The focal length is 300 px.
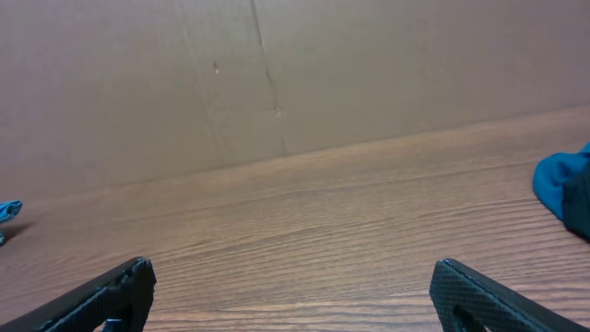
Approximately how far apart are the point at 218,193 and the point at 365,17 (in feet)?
1.374

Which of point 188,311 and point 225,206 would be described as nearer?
point 188,311

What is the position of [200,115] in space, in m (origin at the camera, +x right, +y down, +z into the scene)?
(-0.194, -0.104, 0.631)

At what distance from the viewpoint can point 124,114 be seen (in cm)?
64.4

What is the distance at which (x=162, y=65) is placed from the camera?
0.593 m

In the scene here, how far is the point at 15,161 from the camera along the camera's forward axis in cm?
72.4

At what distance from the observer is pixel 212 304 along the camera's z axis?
1.082 ft

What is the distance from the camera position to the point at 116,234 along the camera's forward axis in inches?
20.39

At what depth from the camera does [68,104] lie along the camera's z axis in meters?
0.645

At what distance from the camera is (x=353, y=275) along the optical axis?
1.056ft

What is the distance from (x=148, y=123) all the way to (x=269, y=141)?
26.6 cm

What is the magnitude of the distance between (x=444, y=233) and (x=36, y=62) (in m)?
0.805

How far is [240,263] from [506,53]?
0.574 meters

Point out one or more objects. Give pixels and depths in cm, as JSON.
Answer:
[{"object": "clothes", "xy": [568, 184], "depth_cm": 32.5}, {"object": "brown cardboard wall", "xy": [277, 75], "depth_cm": 58.3}]

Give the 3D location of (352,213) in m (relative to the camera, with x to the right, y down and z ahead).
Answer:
(0.084, 0.068, 0.419)

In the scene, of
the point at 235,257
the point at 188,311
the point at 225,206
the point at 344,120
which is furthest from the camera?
the point at 344,120

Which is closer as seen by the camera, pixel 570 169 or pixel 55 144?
pixel 570 169

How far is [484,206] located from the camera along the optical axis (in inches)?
14.59
